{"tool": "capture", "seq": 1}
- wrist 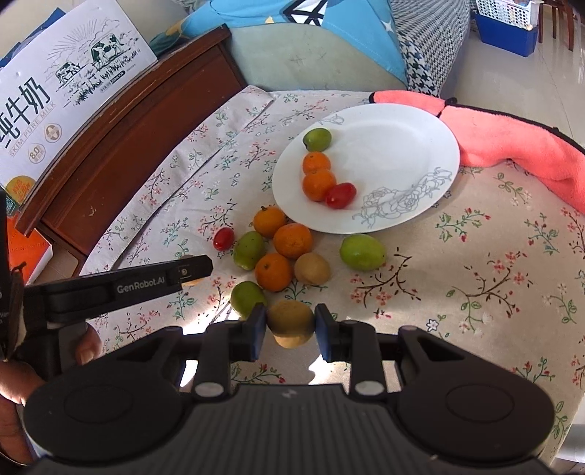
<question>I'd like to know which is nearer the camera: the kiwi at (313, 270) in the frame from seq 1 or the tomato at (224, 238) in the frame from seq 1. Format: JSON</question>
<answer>{"value": "kiwi"}</answer>
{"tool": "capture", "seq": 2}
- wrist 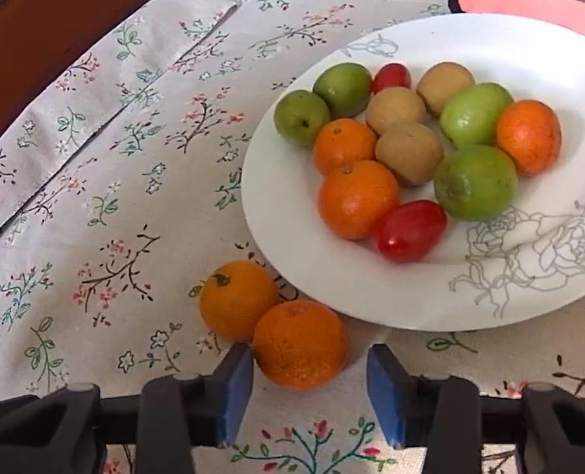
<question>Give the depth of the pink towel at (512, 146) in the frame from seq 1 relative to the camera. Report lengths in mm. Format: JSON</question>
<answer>{"value_mm": 180}</answer>
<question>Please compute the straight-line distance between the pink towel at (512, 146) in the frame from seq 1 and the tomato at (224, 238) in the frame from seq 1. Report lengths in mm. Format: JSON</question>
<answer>{"value_mm": 310}</answer>
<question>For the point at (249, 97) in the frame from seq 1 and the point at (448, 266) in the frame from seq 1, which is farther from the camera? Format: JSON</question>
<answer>{"value": "point at (249, 97) in the frame from seq 1"}</answer>
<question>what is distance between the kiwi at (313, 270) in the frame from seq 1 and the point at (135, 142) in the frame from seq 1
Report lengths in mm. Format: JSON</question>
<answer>{"value_mm": 357}</answer>
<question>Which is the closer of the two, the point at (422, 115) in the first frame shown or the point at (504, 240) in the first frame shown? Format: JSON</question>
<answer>{"value": "point at (504, 240) in the first frame shown"}</answer>
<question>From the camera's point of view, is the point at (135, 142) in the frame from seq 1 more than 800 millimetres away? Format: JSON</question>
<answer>{"value": false}</answer>
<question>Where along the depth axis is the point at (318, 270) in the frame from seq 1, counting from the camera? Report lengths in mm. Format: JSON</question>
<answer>{"value_mm": 210}</answer>
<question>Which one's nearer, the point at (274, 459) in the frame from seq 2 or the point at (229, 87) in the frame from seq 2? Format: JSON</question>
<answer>{"value": "point at (274, 459) in the frame from seq 2"}</answer>
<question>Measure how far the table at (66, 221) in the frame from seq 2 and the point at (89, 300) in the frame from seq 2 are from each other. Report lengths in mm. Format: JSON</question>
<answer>{"value_mm": 75}</answer>
